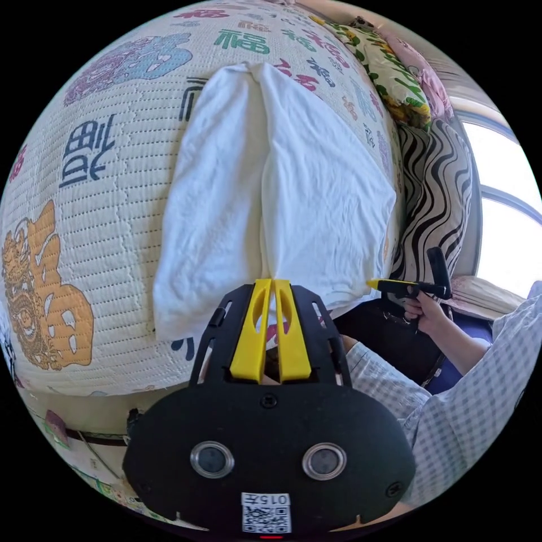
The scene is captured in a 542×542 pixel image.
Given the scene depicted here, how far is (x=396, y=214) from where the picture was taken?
21.68 inches
